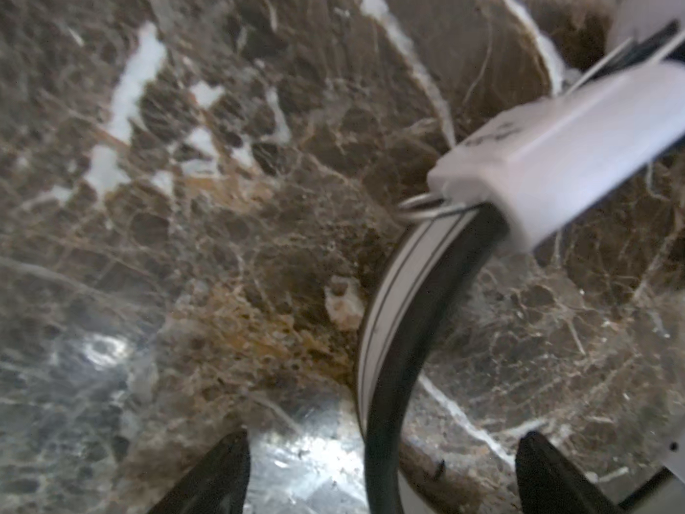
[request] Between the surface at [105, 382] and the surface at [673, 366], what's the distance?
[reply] Roughly 221 mm.
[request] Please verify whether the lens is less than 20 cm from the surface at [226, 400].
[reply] Yep.
